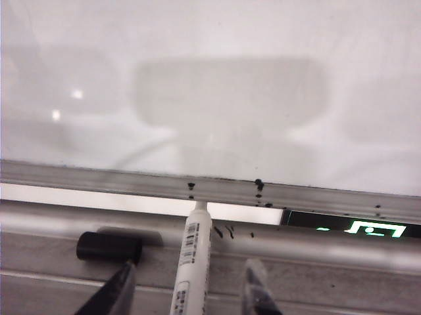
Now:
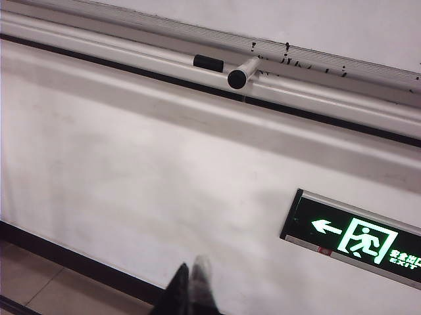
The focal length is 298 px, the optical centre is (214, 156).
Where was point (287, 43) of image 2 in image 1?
[257, 181]
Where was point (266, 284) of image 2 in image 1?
out of view
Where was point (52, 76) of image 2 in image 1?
out of view
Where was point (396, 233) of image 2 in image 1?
out of view
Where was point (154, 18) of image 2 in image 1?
out of view
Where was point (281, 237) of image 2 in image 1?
out of view
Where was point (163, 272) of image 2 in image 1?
out of view
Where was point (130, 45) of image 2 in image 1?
out of view
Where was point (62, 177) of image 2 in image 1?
out of view
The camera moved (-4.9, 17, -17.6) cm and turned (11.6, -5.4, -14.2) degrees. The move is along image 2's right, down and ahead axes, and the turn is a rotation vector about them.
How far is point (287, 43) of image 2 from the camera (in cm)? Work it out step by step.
Match in image 1: (257, 181)
Lens distortion: small
Corrected for the turn = (257, 181) rotated by (-11.6, 5.4, 14.2) degrees = (273, 258)
Disparity in y = 258 − 43 = 215 px
Pixels from centre = 258 − 156 = 102 px
Depth = (focal length × move down − pixels from centre × move ahead) ÷ disparity = (298 × 17 − 102 × (-17.6)) ÷ 215 = (5066 − (-1795.2)) ÷ 215 = 6861.2 ÷ 215 = 31.9 cm
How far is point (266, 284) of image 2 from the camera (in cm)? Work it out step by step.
Match in image 1: out of view, so can't triangulate
Depth ≈ 55.8 cm
